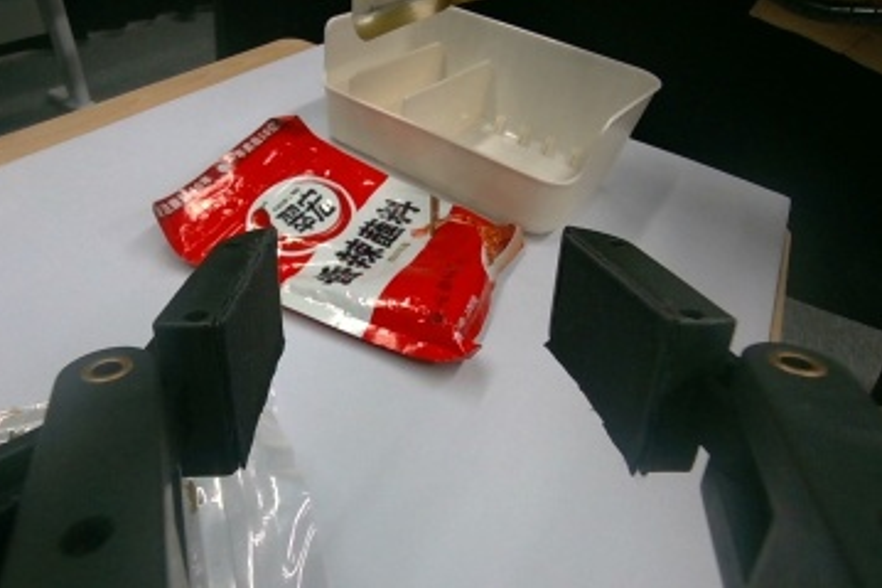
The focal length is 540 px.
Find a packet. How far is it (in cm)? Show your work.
Position in the image: (394, 259)
Endpoints: (205, 173), (490, 302)
Size in the image = √((490 − 205)² + (302 − 173)²) = 313 px
True size ≈ 20.9 cm
Distance = focal length × true size ÷ size in the image = 540 × 20.9 ÷ 313 = 36.1 cm
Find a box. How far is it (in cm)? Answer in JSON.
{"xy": [492, 111], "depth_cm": 48.4}
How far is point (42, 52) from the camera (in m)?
1.971
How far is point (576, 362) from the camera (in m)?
0.101
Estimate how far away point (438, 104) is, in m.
0.431
